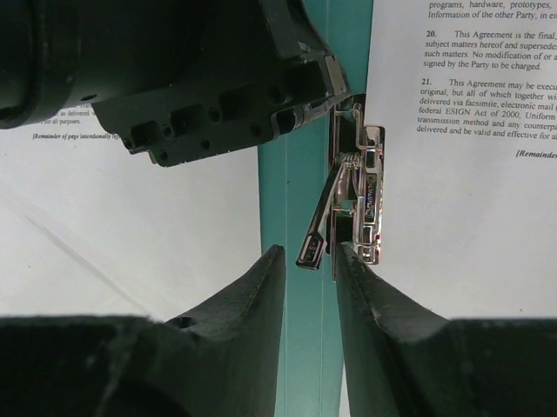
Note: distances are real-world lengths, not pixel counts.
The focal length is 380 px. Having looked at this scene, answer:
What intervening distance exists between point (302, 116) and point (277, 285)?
2.01 inches

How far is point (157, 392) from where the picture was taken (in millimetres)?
38

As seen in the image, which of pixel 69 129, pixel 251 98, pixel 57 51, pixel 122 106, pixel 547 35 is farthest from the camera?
pixel 69 129

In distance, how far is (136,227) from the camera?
22.8 cm

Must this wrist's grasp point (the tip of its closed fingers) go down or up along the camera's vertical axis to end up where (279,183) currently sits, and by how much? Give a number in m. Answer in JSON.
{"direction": "up", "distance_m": 0.031}

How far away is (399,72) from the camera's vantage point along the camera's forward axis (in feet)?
0.578

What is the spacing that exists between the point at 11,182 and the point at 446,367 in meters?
0.277

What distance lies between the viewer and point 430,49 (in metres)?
0.171

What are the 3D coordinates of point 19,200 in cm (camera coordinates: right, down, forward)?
(-16.0, -0.5, 24.5)

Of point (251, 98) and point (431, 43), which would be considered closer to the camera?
point (251, 98)

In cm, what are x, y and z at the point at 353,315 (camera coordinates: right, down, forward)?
(1.9, 2.7, 9.2)

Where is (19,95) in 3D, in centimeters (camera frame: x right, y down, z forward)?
(-4.5, -2.0, 6.9)

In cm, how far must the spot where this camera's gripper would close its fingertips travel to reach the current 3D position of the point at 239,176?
7.5

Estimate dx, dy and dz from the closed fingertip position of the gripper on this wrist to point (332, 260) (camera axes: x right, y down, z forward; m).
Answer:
(0.016, 0.010, 0.049)

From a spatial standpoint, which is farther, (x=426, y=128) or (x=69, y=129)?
(x=69, y=129)

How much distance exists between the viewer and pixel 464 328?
0.033 meters

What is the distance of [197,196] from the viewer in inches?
8.44

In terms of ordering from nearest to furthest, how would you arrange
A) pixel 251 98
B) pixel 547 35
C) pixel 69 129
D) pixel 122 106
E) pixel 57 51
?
1. pixel 57 51
2. pixel 251 98
3. pixel 122 106
4. pixel 547 35
5. pixel 69 129

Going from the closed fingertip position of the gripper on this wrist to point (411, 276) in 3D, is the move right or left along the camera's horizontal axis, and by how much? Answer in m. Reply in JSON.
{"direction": "right", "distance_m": 0.057}

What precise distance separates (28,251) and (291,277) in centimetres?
17.1

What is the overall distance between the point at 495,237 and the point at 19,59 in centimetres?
19.2

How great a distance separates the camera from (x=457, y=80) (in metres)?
0.170

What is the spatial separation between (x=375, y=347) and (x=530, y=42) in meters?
0.171

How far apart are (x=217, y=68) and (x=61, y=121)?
17.3cm

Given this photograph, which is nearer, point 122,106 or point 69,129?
point 122,106

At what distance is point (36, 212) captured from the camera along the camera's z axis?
24.3 centimetres

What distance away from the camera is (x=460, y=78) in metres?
0.170
